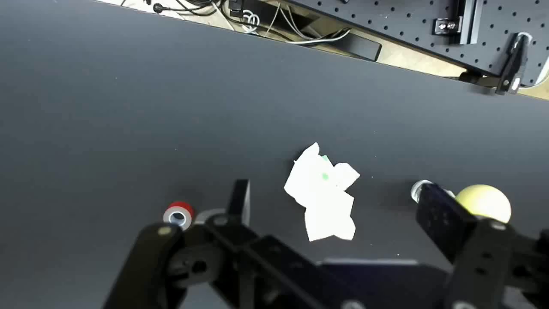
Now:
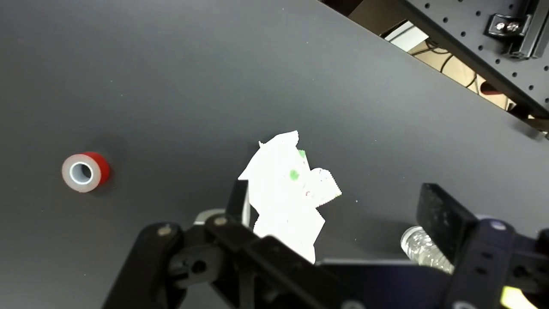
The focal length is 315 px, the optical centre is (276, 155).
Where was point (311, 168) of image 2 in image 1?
[334, 165]
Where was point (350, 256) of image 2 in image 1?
[378, 215]
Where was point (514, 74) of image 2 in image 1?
[461, 55]
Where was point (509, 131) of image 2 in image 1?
[469, 95]
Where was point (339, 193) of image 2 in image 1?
[359, 175]
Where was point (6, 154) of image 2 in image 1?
[119, 222]
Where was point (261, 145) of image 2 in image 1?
[295, 161]
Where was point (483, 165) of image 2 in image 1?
[456, 124]
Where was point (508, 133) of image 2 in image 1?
[468, 96]
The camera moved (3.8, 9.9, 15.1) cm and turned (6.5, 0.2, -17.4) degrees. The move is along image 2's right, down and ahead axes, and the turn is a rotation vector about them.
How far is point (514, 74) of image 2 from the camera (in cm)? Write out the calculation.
Same point in image 1: (461, 55)
Lens distortion: small
Corrected for the turn = (461, 55) rotated by (-6.5, -0.2, 17.4) degrees = (472, 150)
Shift in y = 150 - 74 = 76 px
Pixels from centre = 150 - 155 = -5 px
Depth = (focal length * move down - pixels from centre * move ahead) / shift = (315 * 9.9 - (-5) * 15.1) / 76 = (3118.5 - (-75.5)) / 76 = 3194 / 76 = 42.0 cm
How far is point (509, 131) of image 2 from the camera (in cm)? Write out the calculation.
Same point in image 1: (469, 95)
Lens distortion: small
Corrected for the turn = (469, 95) rotated by (-6.5, -0.2, 17.4) degrees = (470, 190)
Shift in y = 190 - 131 = 59 px
Pixels from centre = 190 - 155 = 35 px
Depth = (focal length * move down - pixels from centre * move ahead) / shift = (315 * 9.9 - 35 * 15.1) / 59 = (3118.5 - 528.5) / 59 = 2590 / 59 = 43.9 cm
